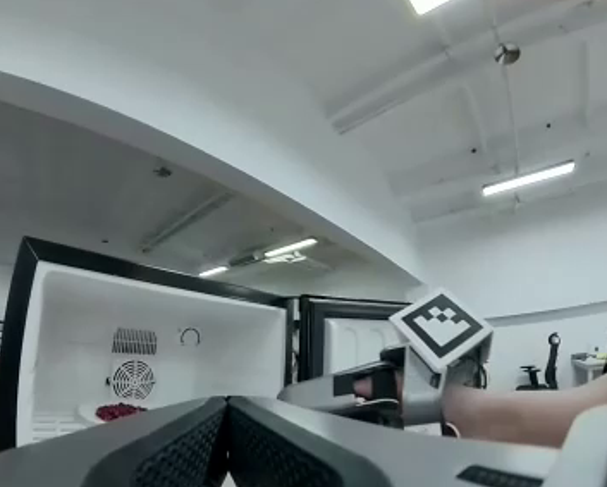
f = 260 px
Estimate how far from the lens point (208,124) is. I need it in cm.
142.2 cm or so.
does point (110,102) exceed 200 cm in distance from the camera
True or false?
false
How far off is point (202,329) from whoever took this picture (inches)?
Point (202,329) sits about 20.0 in away.
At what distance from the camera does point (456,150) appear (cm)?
It's roughly 338.6 cm from the lens.
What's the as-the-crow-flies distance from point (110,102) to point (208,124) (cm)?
Around 58.1 cm.
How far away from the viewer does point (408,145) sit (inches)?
Point (408,145) sits about 129.8 in away.
